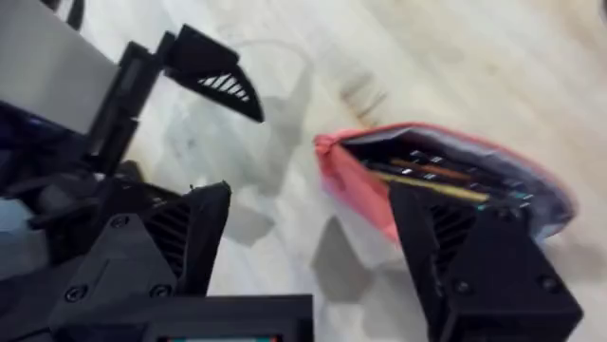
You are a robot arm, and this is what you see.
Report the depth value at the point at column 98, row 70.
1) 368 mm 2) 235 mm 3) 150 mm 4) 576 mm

2

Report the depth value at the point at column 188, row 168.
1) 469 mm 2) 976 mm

1

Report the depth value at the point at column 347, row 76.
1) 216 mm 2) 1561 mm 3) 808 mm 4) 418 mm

4

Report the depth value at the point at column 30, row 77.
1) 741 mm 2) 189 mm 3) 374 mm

2

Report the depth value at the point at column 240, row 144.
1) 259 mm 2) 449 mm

2

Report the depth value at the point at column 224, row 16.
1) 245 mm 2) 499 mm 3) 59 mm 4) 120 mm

2

